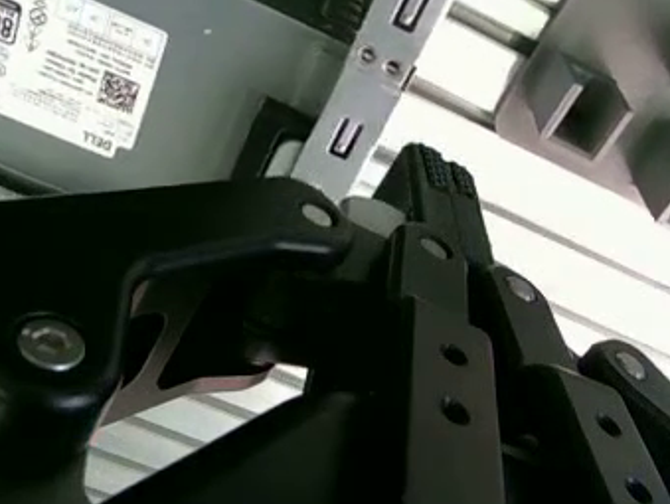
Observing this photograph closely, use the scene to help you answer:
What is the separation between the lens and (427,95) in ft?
1.236

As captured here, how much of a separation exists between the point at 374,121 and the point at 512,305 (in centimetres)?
9.1

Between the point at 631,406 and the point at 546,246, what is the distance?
314mm

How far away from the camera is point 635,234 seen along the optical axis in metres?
0.404

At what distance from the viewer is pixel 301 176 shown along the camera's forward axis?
0.210 metres

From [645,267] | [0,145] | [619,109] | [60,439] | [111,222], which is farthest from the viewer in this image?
[645,267]

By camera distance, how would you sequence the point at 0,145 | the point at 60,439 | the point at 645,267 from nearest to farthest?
the point at 60,439 → the point at 0,145 → the point at 645,267

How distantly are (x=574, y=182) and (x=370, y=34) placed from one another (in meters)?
0.233

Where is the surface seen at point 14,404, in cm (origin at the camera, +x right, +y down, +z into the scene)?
(-2.8, 1.3, 7.0)

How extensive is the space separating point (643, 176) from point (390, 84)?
8.89 inches

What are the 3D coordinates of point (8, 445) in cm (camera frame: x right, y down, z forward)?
(-3.0, 1.8, 7.2)

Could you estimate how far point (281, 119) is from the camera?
0.207 meters

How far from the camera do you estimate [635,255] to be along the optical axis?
0.411 metres

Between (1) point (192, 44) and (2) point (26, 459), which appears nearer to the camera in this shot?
(2) point (26, 459)

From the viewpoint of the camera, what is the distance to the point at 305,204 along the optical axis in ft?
0.392

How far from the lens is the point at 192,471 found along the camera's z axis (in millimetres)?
73

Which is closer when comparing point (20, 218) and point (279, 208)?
point (20, 218)

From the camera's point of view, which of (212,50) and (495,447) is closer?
(495,447)

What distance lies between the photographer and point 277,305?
11.2 centimetres

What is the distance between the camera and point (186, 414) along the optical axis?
49.8 cm

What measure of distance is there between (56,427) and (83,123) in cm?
16.6

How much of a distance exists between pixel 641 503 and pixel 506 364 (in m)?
0.030

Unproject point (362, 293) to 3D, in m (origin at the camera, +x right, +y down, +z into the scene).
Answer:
(0.004, 0.006, 0.113)
